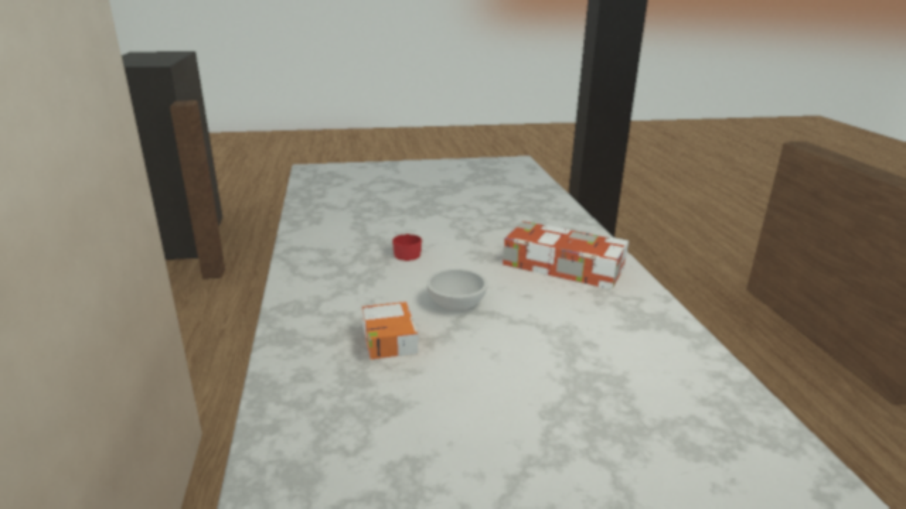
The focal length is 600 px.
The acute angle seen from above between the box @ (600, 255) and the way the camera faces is 64°.
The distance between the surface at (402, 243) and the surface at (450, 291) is 17 centimetres.
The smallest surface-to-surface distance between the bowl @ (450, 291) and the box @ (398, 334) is 4 centimetres.
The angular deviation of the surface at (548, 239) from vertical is 89°.
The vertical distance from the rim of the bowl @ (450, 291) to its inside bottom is 3 centimetres.
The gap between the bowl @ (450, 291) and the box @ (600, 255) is 10 centimetres.
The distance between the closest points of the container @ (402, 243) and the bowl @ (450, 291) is 11 centimetres.
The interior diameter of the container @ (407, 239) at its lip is 5 centimetres.
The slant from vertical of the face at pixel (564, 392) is 90°.
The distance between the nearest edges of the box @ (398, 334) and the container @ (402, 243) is 18 centimetres.
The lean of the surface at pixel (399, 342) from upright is 1°.
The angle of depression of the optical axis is 25°.
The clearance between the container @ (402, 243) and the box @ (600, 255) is 14 centimetres.
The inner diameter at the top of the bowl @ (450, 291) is 8 centimetres.
